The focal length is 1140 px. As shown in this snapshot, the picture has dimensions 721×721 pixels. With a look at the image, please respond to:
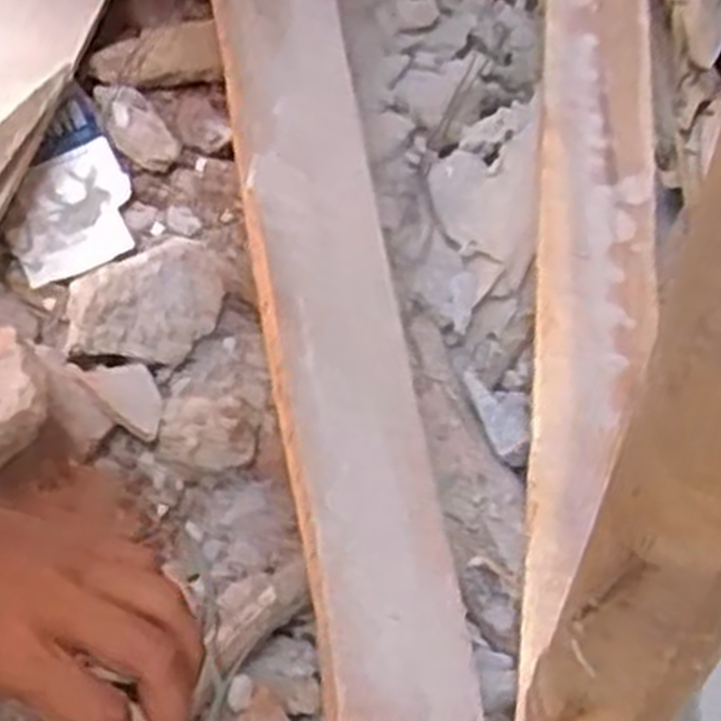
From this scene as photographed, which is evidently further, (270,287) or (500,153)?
(500,153)

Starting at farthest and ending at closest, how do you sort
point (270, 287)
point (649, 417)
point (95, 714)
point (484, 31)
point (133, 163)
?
point (484, 31) → point (133, 163) → point (270, 287) → point (95, 714) → point (649, 417)

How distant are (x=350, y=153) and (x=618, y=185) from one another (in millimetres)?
139

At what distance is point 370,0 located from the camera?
769mm

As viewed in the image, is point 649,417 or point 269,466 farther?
point 269,466

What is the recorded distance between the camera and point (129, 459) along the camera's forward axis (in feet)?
2.012

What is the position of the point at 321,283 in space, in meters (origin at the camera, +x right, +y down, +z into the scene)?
(-0.018, -0.036, 0.529)

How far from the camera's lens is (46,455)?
59.0 centimetres

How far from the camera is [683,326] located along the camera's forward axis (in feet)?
0.819

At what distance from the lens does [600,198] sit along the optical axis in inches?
23.47

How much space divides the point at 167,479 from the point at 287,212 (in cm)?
17.4

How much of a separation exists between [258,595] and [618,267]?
0.243 metres

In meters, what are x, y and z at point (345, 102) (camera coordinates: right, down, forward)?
(-0.009, -0.137, 0.611)

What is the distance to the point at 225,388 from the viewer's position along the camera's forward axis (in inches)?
25.10

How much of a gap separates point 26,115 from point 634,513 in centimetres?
46.0

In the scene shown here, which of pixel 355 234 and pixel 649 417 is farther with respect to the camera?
pixel 355 234

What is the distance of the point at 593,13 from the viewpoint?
0.655m

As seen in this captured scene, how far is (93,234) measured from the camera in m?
0.671

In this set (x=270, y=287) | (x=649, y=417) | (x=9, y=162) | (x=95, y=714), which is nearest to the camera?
(x=649, y=417)

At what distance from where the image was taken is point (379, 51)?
746mm

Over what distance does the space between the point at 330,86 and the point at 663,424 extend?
1.259 feet

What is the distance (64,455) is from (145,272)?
0.113 metres

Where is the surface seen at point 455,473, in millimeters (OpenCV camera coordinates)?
(49, 59, 595)
